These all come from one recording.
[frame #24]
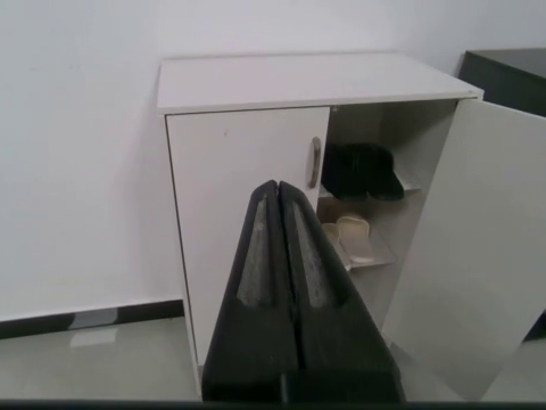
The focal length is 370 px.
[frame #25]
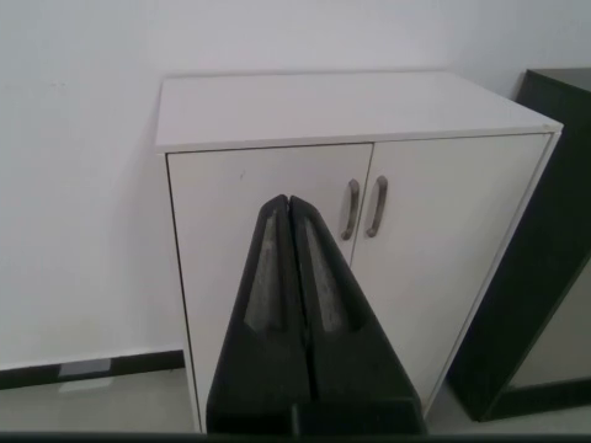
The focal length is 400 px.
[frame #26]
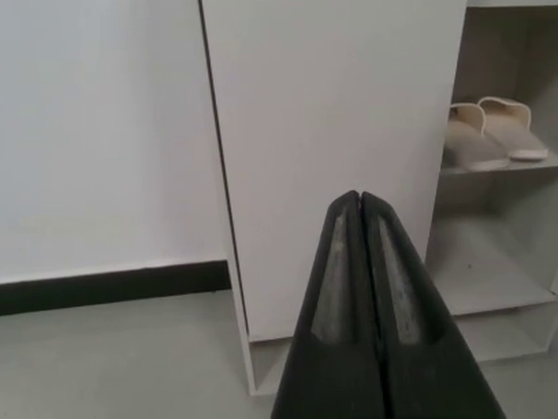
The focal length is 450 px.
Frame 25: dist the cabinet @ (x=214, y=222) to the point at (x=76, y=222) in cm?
41 cm or so.
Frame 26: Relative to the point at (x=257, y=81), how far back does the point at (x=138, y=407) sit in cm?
29 cm farther.
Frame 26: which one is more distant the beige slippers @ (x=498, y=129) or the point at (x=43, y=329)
The point at (x=43, y=329) lies farther out.
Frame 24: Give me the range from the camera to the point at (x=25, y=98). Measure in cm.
Roughly 71 cm from the viewpoint.
